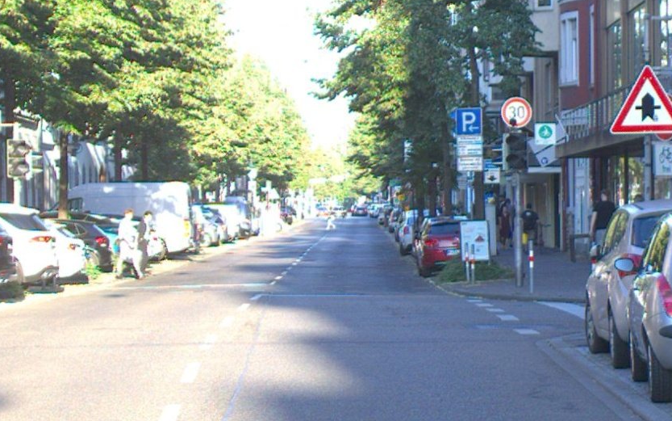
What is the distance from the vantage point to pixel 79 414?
2082 cm

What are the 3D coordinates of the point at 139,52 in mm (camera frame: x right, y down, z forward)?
(-4785, -3800, 67377)

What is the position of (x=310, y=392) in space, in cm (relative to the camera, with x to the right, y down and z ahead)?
(-21, 154, 2348)

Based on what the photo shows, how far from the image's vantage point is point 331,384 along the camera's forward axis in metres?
24.6

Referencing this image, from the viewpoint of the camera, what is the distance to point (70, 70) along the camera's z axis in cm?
6779

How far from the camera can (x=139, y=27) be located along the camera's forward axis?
67996mm

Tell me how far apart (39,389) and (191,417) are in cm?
362

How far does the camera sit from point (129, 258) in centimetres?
6993

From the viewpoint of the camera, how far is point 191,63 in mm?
77262

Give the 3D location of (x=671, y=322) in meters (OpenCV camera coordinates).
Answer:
(2.68, 0.89, 22.03)

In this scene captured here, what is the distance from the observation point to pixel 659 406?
22130mm

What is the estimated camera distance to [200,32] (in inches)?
2998

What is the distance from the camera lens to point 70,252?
53174 mm
